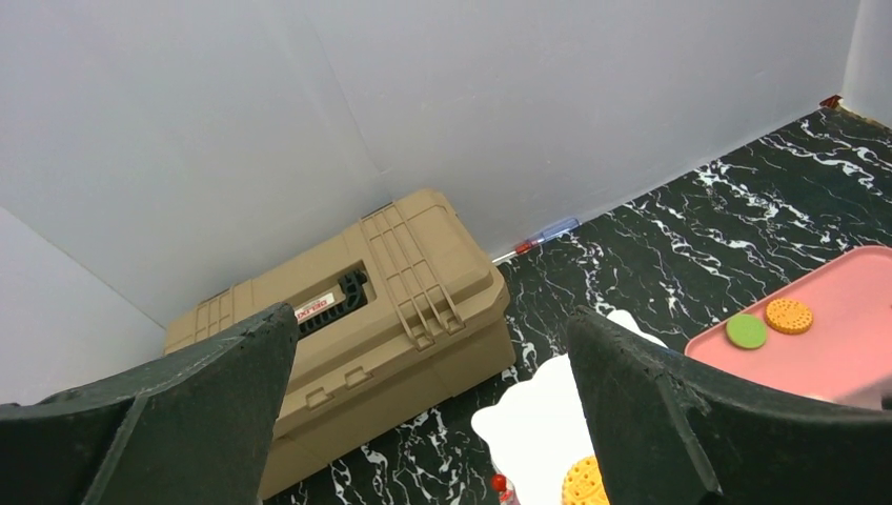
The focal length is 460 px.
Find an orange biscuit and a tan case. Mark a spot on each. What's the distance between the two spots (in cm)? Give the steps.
Orange biscuit: at (788, 315), depth ≈ 55.7 cm
Tan case: at (391, 358), depth ≈ 50.0 cm
Offset across the image ≈ 48.7 cm
Depth offset = 55.7 - 50.0 = 5.7 cm
Straight-line distance = √(offset across the image² + depth offset²) = √(48.7² + 5.7²) = 49.0 cm
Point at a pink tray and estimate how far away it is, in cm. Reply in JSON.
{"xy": [831, 362], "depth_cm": 51.4}
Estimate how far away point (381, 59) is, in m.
0.582
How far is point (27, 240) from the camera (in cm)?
54.0
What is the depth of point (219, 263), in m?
0.675
